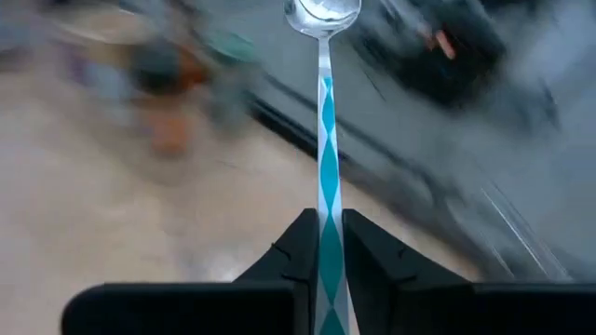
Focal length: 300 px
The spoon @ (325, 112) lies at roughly 13.0cm from the camera.
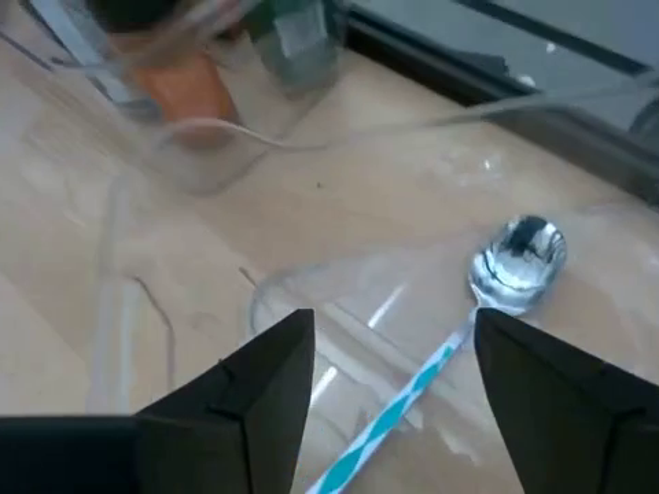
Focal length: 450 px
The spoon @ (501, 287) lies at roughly 20.6cm from the camera.
